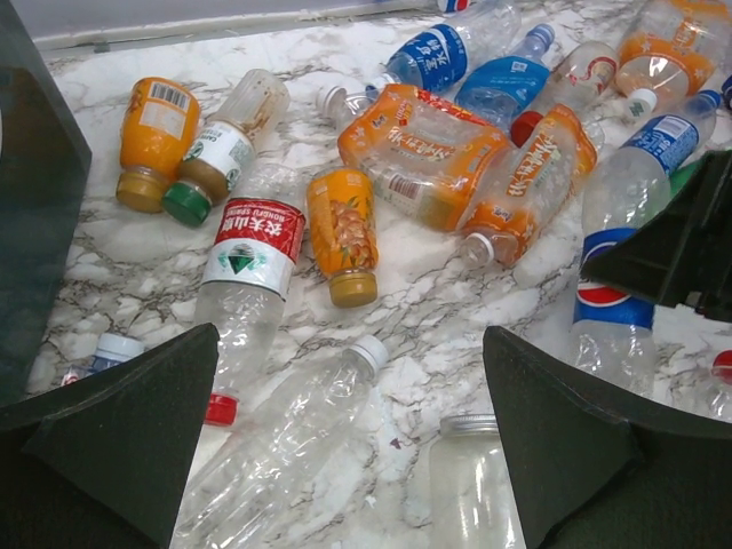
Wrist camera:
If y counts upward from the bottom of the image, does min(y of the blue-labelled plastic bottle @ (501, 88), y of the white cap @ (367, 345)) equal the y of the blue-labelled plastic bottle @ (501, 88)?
No

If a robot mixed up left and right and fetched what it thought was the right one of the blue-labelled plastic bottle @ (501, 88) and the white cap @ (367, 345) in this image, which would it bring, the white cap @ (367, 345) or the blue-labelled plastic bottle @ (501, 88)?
The white cap

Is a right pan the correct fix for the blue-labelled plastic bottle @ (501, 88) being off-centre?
Yes

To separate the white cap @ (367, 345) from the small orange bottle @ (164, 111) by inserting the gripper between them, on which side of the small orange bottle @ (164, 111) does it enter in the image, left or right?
Right

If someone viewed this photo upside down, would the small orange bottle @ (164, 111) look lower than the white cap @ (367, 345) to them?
Yes

